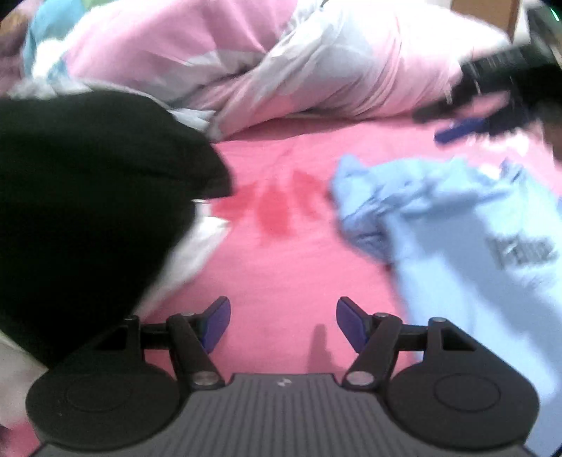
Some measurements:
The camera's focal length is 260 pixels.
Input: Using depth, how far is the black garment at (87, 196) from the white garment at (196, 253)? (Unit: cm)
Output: Roughly 11.0 centimetres in a straight line.
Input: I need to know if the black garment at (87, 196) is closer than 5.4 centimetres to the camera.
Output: no
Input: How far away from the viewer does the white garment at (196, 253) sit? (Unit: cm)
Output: I'd say 21.5 centimetres.
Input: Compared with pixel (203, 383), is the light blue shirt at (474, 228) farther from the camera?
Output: yes
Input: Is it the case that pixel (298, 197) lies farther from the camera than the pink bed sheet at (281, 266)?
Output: yes
